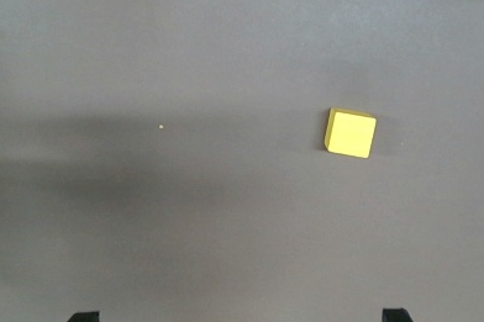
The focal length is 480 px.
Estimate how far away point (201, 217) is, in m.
0.639
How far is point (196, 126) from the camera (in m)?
0.615
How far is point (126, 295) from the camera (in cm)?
66.3
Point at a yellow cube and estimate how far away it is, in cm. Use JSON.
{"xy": [351, 127], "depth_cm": 56.6}
